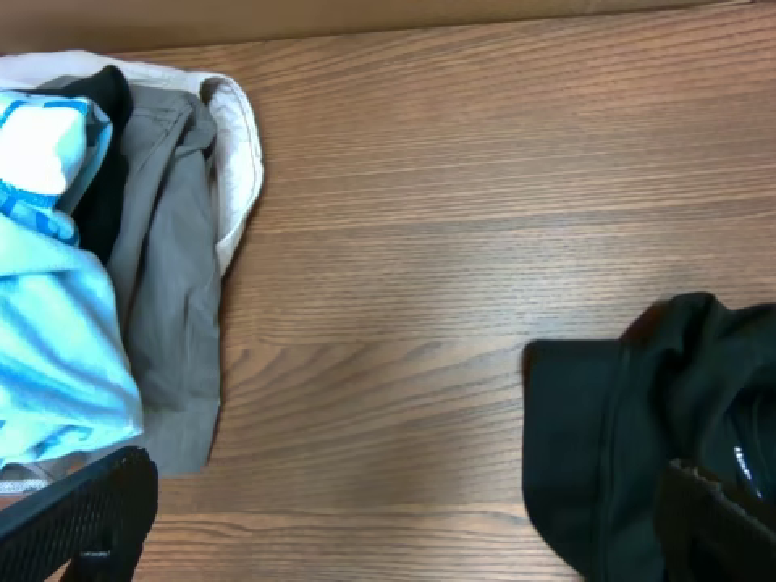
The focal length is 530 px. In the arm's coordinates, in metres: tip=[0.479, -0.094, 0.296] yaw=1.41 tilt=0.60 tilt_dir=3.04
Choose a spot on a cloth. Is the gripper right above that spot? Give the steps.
Cloth: pixel (13, 385)
Spot straight below the gripper: (421, 396)
Gap right in the image ≈ -0.183 m
Gap up in the image ≈ 0.011 m
Image right, in the arm's axes = (cos(yaw), sin(yaw)) = (cos(1.41), sin(1.41)) = (0.160, 0.987)
Image up, in the arm's axes = (-sin(yaw), cos(yaw)) = (-0.987, 0.160)
Move = gap right × image right + gap up × image up = -0.183 × (0.160, 0.987) + 0.011 × (-0.987, 0.160) = (-0.040, -0.179) m
New position = tip + move = (0.479, -0.094) + (-0.040, -0.179) = (0.439, -0.273) m
Length of the move = √((-0.040)² + (-0.179)²) = 0.183 m
Lined up (within 0.02 m)? 0.183 ≥ 0.02, so no
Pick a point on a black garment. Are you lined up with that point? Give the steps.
Black garment: pixel (771, 390)
Spot straight below the gripper: (421, 396)
Gap right in the image ≈ 0.235 m
Gap up in the image ≈ 0.008 m
Image right, in the arm's axes = (cos(yaw), sin(yaw)) = (cos(1.41), sin(1.41)) = (0.160, 0.987)
Image up, in the arm's axes = (-sin(yaw), cos(yaw)) = (-0.987, 0.160)
Move = gap right × image right + gap up × image up = 0.235 × (0.160, 0.987) + 0.008 × (-0.987, 0.160) = (0.030, 0.233) m
New position = tip + move = (0.479, -0.094) + (0.030, 0.233) = (0.509, 0.139) m
Length of the move = √(0.030² + 0.233²) = 0.235 m
Lined up (within 0.02 m)? 0.235 ≥ 0.02, so no
